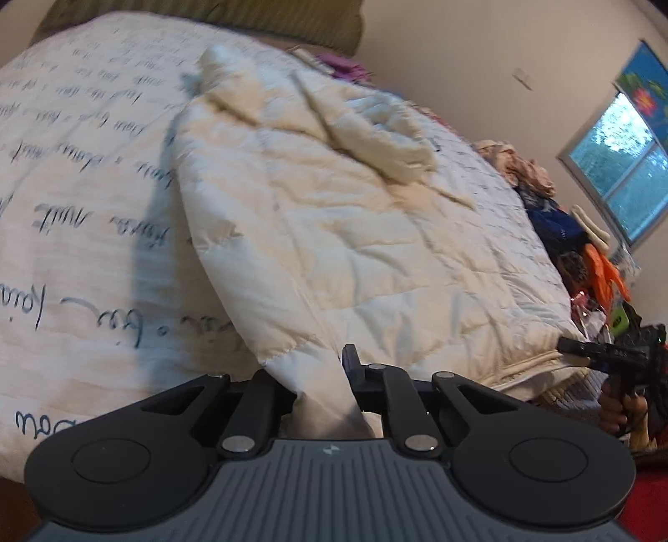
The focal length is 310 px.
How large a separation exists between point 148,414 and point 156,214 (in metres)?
0.17

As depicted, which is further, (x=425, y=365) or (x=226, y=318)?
(x=425, y=365)

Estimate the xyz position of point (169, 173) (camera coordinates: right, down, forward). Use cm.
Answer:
(-13.3, -8.5, 22.4)

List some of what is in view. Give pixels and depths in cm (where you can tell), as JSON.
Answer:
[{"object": "cream quilted puffer jacket", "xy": [334, 217], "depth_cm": 27.7}, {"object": "hem", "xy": [540, 366]}]

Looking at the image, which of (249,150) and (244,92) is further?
(244,92)

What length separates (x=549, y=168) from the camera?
189.3 cm

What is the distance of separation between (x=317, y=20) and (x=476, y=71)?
1230 mm

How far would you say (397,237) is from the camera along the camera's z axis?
30.7 cm

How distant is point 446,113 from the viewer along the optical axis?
6.667 ft

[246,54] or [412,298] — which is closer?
[412,298]

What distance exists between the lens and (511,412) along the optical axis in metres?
0.07

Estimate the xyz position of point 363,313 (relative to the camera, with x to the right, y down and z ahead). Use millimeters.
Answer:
(24, 27, 223)

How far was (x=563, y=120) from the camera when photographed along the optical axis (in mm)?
1650

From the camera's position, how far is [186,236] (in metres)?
0.20

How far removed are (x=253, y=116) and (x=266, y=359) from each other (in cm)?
30.3

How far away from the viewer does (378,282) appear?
250 mm

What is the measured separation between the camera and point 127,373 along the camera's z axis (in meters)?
0.13

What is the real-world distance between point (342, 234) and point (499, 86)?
2367 millimetres
